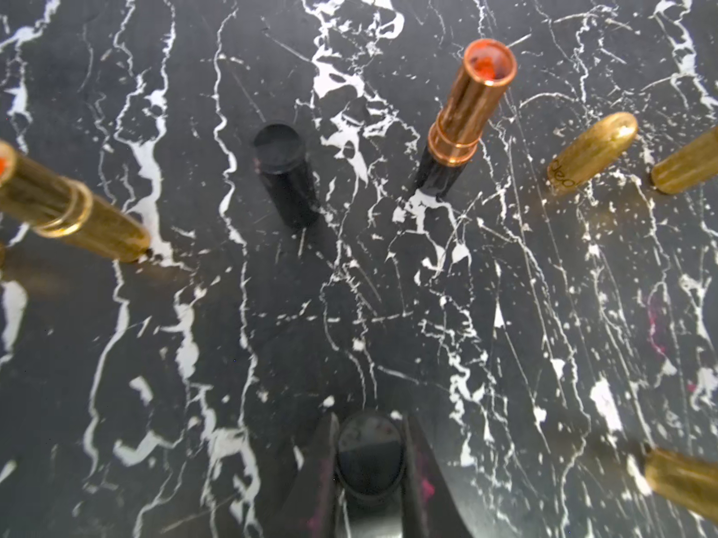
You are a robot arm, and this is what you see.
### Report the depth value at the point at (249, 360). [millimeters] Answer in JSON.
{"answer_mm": 129}

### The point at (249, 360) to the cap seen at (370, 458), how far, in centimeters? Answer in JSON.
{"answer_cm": 7.2}

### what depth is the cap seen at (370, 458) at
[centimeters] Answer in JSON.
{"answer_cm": 7.6}

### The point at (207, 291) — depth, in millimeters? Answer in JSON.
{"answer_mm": 135}

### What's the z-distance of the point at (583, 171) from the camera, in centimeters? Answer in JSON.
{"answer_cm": 13.6}

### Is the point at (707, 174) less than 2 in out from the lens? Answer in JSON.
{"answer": false}

